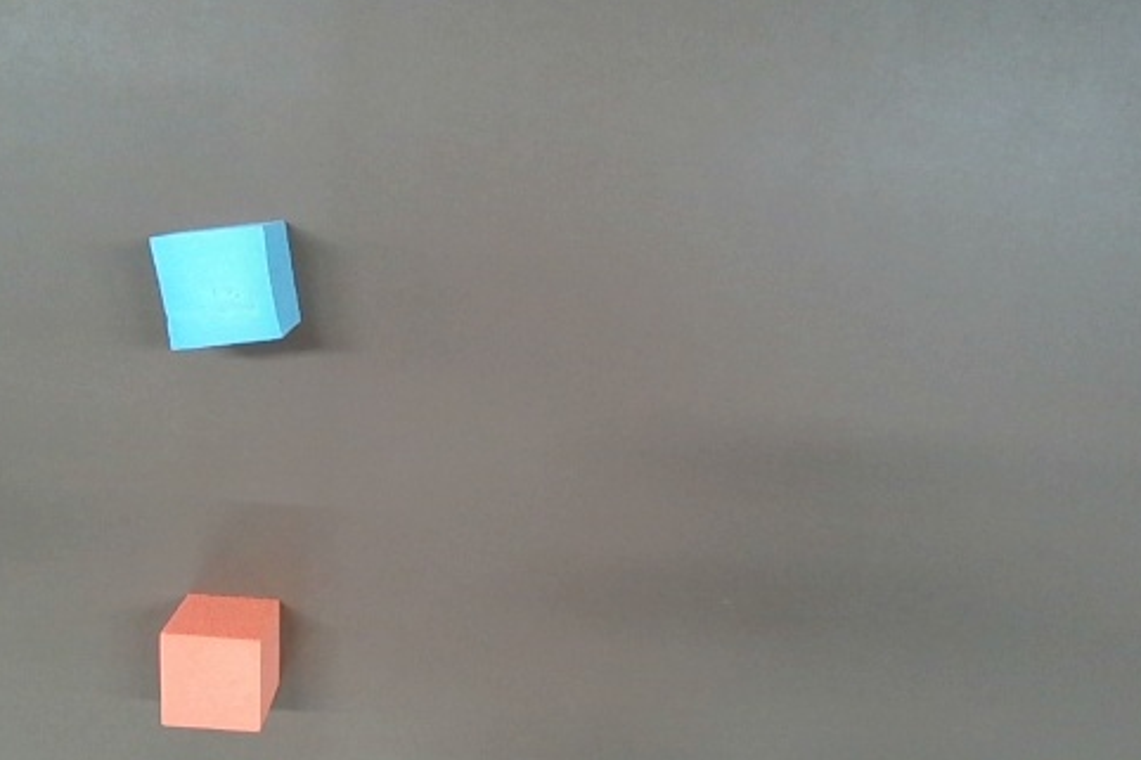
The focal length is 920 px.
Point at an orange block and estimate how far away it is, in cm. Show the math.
Pixel: (221, 642)
Opposite edges: (217, 727), (222, 597)
Span in the image = sqrt((222 - 217)^2 + (727 - 597)^2) = 130 px
Actual span: about 8.0 cm
Depth = focal length * actual span / span in the image = 920 * 8.0 / 130 = 56.6 cm
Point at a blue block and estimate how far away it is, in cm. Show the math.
Pixel: (226, 280)
Opposite edges: (218, 227), (233, 345)
Span in the image = sqrt((233 - 218)^2 + (345 - 227)^2) = 119 px
Actual span: about 6.1 cm
Depth = focal length * actual span / span in the image = 920 * 6.1 / 119 = 47.2 cm
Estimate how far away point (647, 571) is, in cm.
59.4
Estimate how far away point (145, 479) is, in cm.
57.1
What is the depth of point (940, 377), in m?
0.56
